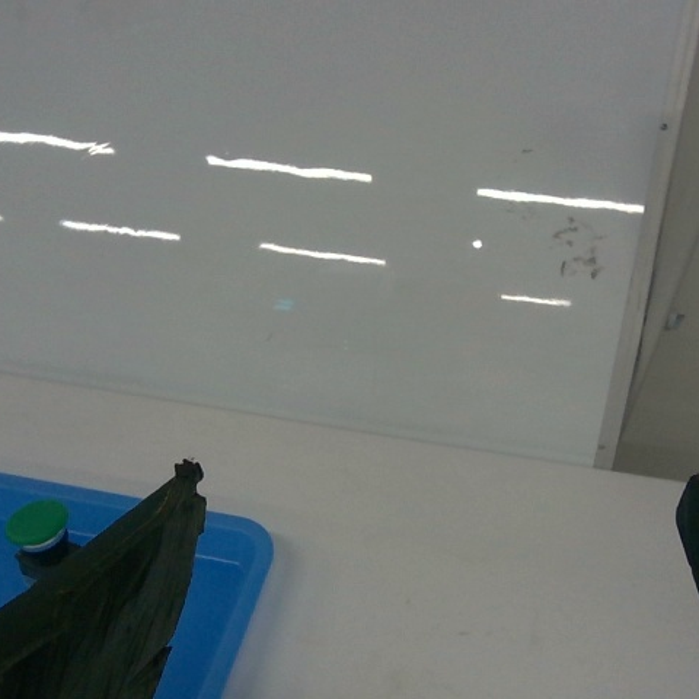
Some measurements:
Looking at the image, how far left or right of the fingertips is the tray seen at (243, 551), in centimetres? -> 12.5 cm left
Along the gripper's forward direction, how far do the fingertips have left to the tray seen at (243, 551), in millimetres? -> About 239 mm
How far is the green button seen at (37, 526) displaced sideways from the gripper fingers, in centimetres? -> 24.8 cm left
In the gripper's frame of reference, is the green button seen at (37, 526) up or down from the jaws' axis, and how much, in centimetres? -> 22.2 cm down
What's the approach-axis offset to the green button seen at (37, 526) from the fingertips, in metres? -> About 0.199 m
